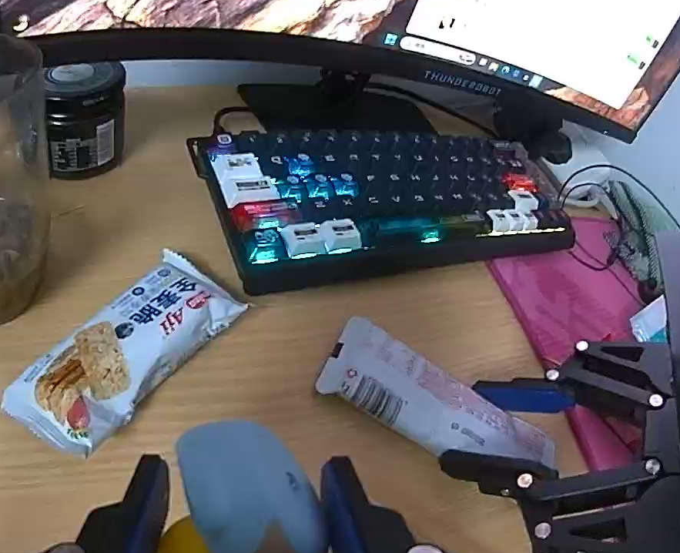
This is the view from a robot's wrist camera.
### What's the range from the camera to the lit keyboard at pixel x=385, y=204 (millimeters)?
About 302 millimeters.

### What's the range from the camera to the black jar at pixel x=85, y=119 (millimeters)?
About 235 millimeters.

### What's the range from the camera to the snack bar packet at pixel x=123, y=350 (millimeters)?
About 175 millimeters.

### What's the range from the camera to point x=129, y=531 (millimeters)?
About 76 millimeters.

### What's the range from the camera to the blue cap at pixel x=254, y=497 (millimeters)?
About 92 millimeters.

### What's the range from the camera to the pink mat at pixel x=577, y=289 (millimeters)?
About 377 millimeters.

